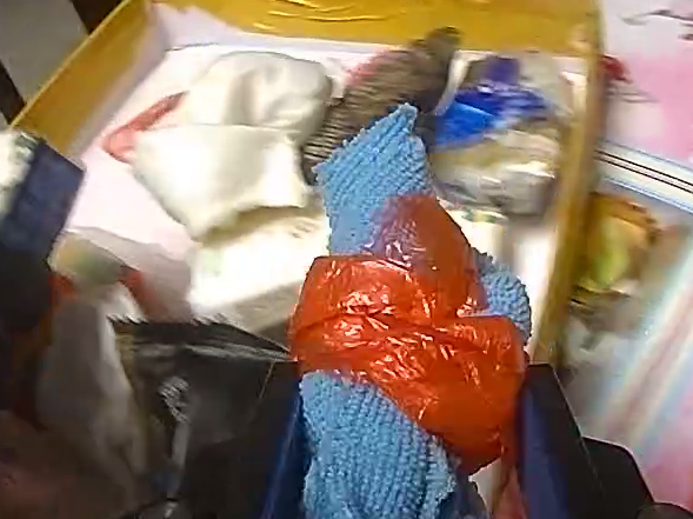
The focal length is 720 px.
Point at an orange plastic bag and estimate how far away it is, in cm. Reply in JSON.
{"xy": [393, 318], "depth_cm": 11.1}
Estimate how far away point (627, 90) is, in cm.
31.5
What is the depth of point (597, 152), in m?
0.289
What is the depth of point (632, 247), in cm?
25.3
